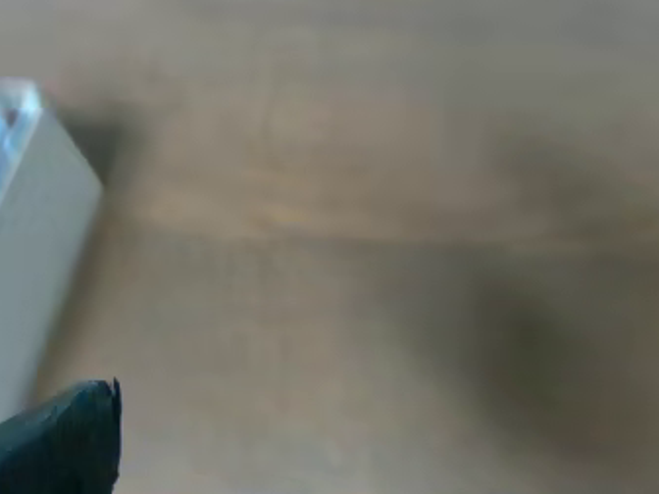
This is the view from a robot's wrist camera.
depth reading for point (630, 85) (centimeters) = 44.6
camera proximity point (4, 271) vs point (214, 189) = point (4, 271)
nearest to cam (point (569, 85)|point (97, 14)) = point (569, 85)
